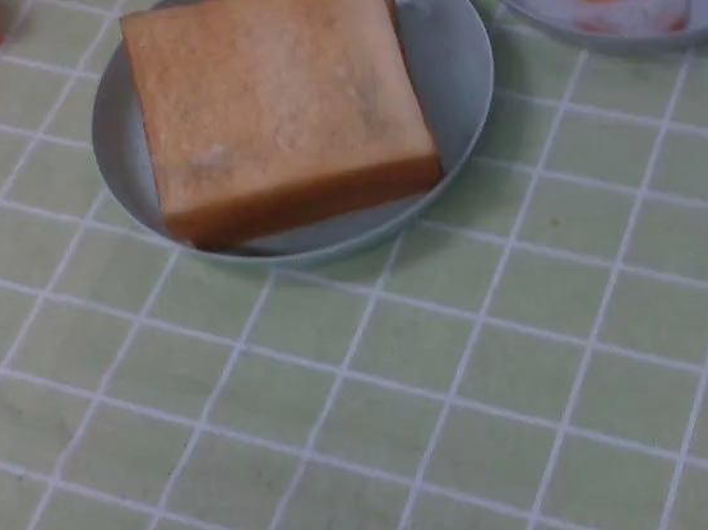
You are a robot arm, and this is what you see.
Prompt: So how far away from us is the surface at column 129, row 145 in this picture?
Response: 572mm.

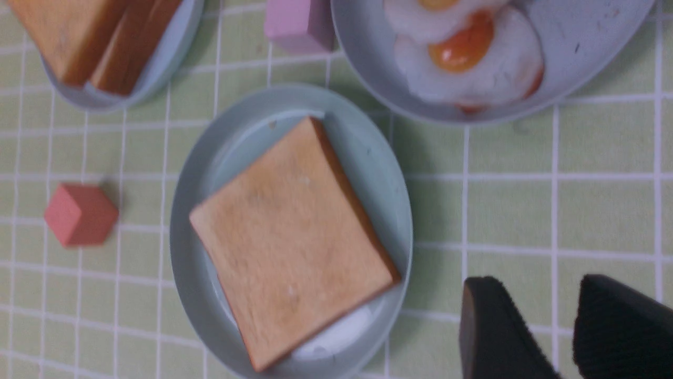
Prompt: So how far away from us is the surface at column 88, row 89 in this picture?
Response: 437mm.

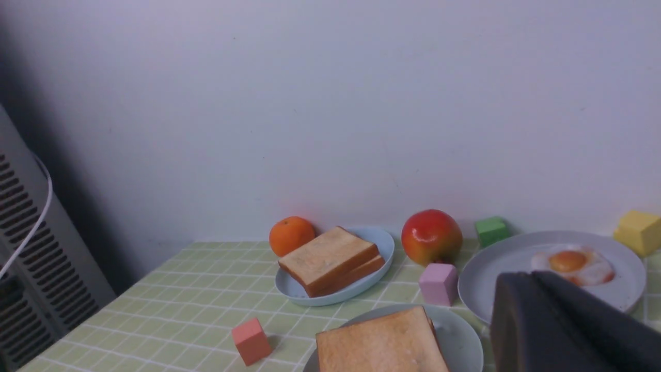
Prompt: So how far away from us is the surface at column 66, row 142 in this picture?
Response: 1109mm.

